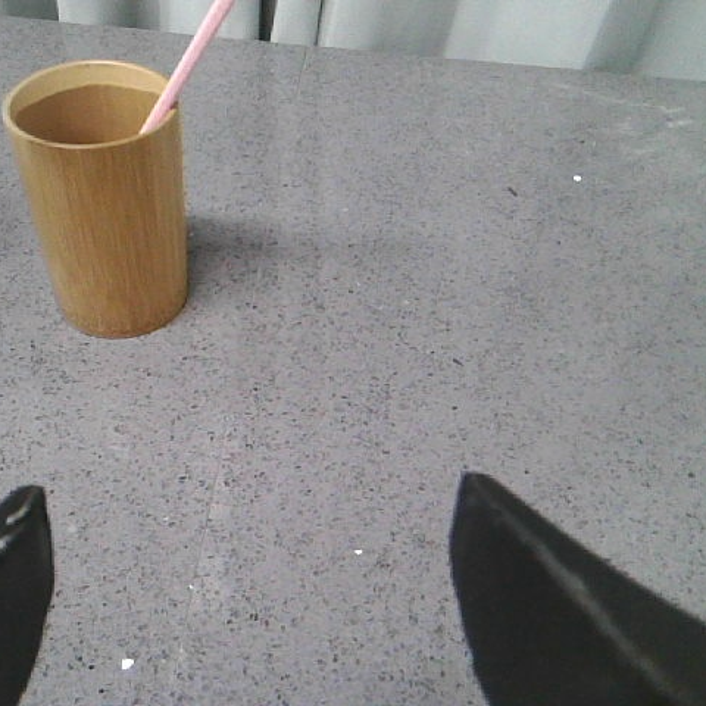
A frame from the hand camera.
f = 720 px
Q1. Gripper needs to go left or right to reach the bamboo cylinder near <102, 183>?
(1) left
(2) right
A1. 1

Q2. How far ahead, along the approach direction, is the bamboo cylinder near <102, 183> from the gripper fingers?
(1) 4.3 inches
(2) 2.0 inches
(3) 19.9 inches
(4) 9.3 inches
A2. 4

